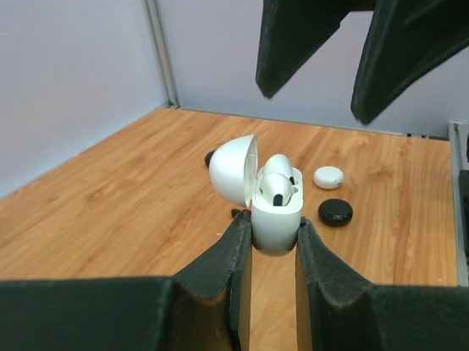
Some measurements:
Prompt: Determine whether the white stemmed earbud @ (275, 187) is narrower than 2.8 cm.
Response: Yes.

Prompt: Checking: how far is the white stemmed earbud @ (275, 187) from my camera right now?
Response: 12.7 cm.

